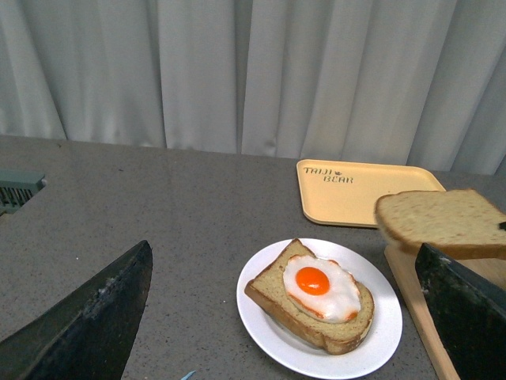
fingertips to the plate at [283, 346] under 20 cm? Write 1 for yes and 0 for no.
0

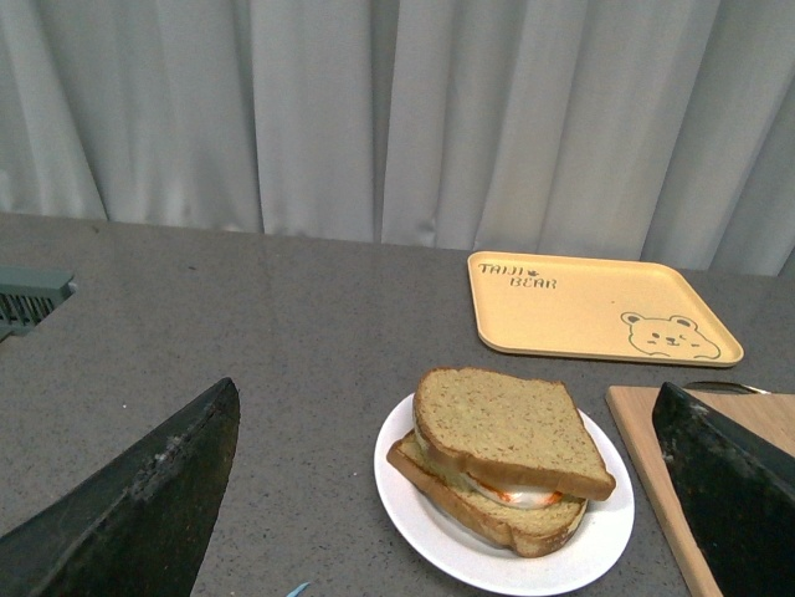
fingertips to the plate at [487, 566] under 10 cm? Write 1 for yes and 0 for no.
0

